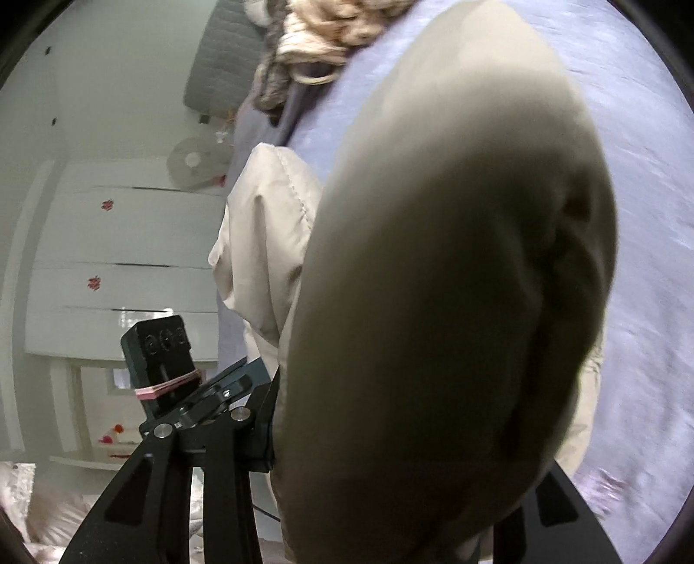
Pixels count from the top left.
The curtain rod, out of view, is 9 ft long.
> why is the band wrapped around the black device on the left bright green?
It isn't green, the band on that black device is pink.
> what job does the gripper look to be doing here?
It looks like it's handling a piece of fabric or clothing on a bed, maybe folding or picking it up.
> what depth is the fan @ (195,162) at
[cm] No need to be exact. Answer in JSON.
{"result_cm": 181}
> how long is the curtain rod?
The curtain rod is 9 ft long.
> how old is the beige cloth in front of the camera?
Can't tell its age from a photo.
